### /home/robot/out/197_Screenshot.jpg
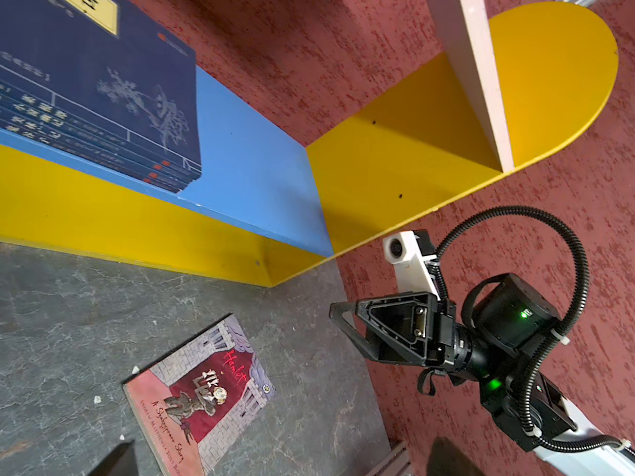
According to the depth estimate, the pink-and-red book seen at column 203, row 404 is 0.405 metres from the camera.
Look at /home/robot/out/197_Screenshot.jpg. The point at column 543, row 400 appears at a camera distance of 0.381 metres.
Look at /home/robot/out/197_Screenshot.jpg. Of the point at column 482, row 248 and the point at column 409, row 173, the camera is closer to the point at column 409, row 173.
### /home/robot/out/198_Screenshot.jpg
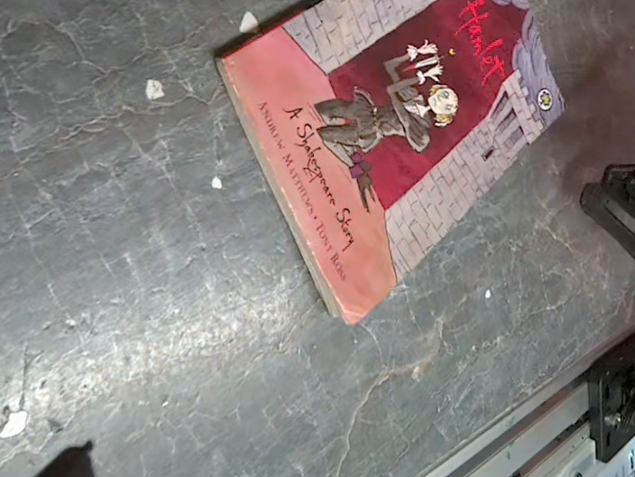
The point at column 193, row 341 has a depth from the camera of 0.261 metres.
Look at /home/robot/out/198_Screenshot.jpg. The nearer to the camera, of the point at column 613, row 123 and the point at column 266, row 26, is the point at column 266, row 26.
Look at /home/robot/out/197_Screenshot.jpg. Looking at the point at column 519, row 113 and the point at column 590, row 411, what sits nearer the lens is the point at column 519, row 113.
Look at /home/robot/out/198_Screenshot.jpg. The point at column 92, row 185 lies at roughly 0.226 metres from the camera.
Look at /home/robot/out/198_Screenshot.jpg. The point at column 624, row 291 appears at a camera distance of 0.484 metres.
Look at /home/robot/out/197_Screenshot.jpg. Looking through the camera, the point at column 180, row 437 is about 0.363 metres away.
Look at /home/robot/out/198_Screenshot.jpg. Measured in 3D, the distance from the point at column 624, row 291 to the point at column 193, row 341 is 0.372 metres.
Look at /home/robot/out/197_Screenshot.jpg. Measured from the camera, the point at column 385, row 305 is 0.353 metres away.
